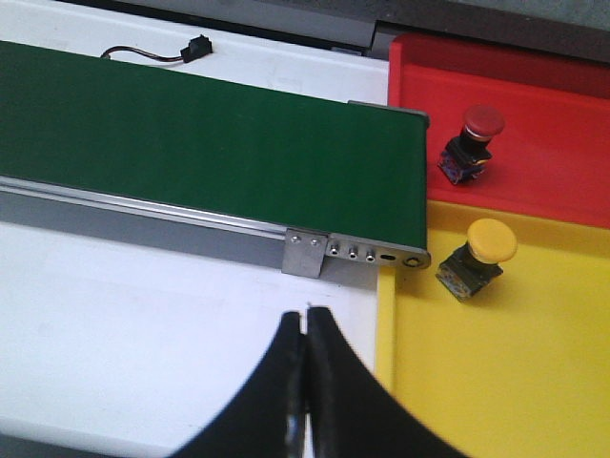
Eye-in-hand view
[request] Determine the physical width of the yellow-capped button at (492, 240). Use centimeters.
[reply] 3.6 cm.
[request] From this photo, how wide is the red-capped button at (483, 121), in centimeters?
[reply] 3.6 cm.
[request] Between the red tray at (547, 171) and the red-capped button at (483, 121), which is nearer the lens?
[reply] The red-capped button.
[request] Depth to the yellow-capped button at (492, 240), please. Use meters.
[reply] 0.361 m.
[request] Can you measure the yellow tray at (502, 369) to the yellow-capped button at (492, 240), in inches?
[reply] 4.2 in.
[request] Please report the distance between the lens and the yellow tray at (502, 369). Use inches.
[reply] 15.0 in.
